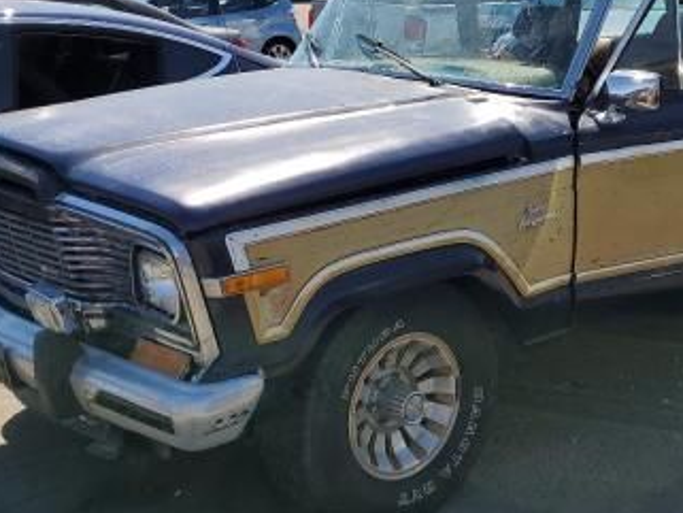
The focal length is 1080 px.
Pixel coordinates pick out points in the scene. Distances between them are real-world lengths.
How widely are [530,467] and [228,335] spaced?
1611mm

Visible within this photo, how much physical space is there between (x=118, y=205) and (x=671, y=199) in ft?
7.48

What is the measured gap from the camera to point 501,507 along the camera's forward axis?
13.0 feet

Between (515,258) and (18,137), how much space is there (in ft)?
5.92

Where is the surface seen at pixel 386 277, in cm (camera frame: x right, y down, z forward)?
(15, 7, 348)

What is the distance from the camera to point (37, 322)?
377 cm

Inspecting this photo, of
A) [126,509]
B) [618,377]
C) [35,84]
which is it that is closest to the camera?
[126,509]

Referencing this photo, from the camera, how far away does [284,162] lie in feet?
11.2

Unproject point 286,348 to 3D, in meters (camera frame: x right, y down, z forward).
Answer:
(-0.17, 0.28, 3.34)

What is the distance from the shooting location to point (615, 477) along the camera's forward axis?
4.16 m

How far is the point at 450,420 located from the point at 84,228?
56.3 inches

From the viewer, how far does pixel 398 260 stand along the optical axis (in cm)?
353

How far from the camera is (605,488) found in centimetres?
408

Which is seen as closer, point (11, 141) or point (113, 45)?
point (11, 141)

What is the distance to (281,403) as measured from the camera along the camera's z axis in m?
3.53

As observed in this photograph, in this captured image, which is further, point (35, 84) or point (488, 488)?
point (35, 84)

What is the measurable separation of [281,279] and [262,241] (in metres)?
0.14

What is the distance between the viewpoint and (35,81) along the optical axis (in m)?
6.08

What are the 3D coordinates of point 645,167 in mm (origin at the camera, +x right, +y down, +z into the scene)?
(1226, -361, 4247)

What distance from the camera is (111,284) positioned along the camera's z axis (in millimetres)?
3516

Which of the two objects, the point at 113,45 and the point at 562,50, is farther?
the point at 113,45

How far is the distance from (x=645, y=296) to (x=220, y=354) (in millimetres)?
2020

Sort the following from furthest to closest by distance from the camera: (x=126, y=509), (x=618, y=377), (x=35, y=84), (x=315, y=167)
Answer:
1. (x=35, y=84)
2. (x=618, y=377)
3. (x=126, y=509)
4. (x=315, y=167)
